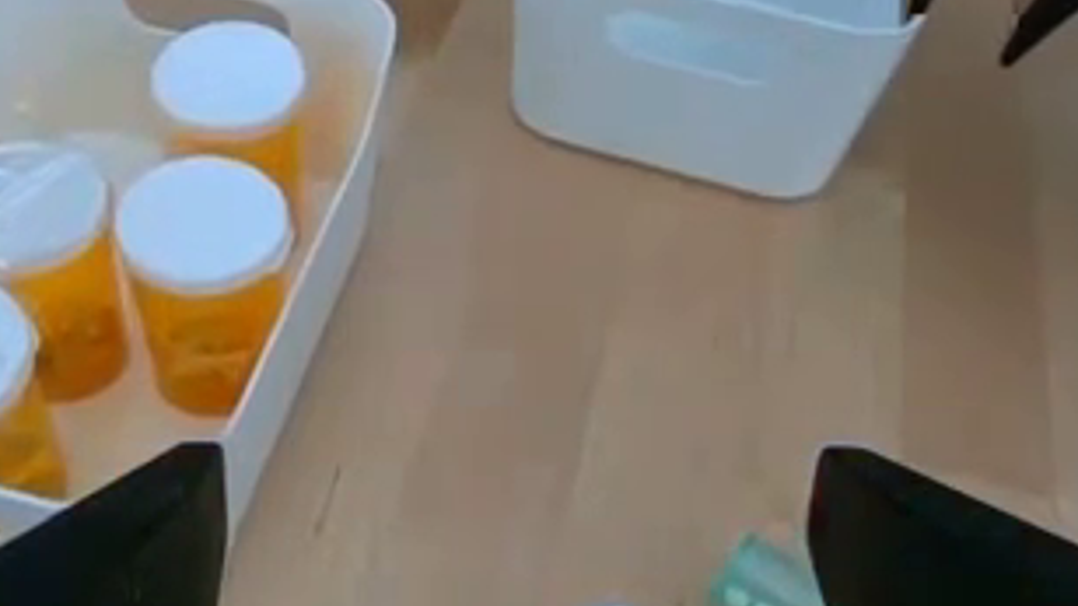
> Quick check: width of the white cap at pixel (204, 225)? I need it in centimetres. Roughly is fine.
Roughly 4 centimetres.
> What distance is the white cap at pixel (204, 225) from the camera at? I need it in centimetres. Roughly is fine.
It's about 29 centimetres away.
